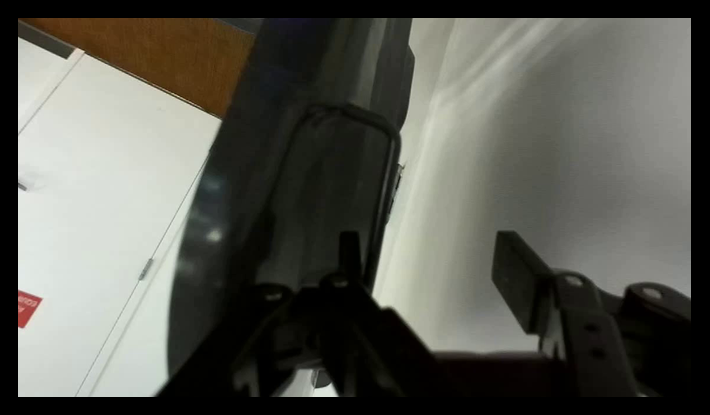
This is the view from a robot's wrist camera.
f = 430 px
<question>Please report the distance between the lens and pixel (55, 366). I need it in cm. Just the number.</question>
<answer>205</answer>
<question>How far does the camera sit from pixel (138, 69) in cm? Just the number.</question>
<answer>250</answer>
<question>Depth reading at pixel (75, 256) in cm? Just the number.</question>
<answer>221</answer>
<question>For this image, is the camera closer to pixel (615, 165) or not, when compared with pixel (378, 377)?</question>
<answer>No</answer>
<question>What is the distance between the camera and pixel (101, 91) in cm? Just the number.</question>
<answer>250</answer>
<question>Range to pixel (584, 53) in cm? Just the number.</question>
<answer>53</answer>
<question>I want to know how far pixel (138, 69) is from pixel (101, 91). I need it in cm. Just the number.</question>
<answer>26</answer>
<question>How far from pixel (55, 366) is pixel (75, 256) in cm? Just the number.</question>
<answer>54</answer>
